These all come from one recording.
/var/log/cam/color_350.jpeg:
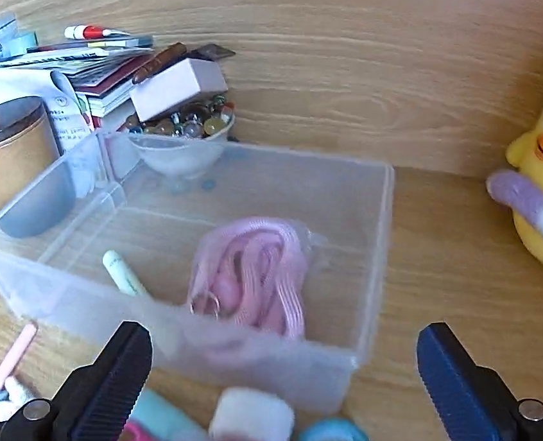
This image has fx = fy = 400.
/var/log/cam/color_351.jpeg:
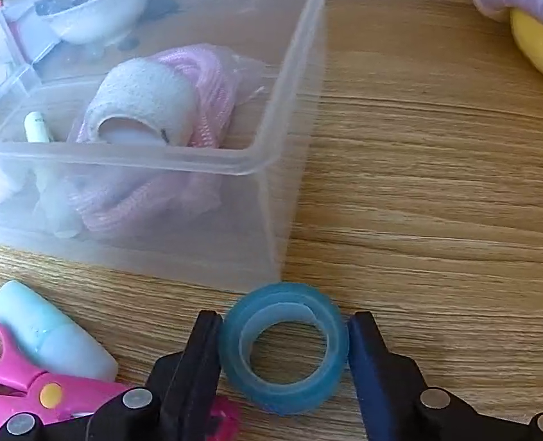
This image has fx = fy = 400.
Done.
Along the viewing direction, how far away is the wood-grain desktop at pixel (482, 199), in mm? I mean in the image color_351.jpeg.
Roughly 156mm
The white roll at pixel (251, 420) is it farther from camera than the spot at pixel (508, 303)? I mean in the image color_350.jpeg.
No
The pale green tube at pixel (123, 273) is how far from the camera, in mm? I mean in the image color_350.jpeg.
Roughly 249mm
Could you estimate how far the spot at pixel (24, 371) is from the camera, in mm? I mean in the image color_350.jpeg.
Roughly 223mm
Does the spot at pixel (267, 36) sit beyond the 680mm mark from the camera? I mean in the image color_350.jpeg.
No
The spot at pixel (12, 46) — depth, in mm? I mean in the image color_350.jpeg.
Roughly 391mm
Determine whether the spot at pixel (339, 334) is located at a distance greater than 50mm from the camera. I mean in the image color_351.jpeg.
Yes
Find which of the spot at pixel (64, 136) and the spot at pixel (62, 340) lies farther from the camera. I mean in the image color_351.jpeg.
The spot at pixel (64, 136)
